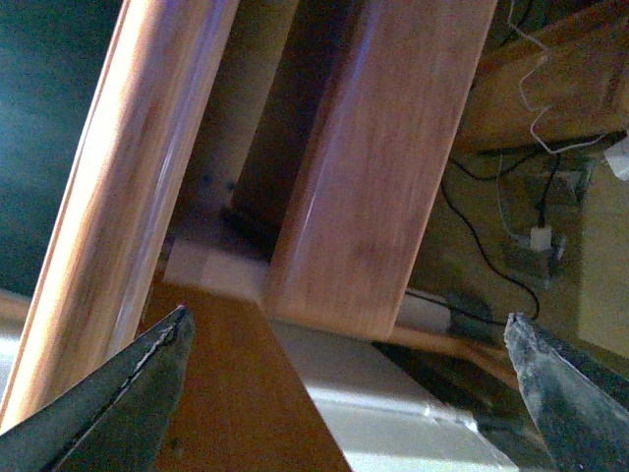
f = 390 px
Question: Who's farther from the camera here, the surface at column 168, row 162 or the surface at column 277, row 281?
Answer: the surface at column 277, row 281

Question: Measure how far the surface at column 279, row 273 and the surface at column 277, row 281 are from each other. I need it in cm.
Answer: 0.3 centimeters

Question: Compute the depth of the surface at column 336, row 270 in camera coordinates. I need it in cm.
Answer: 13.7 centimeters

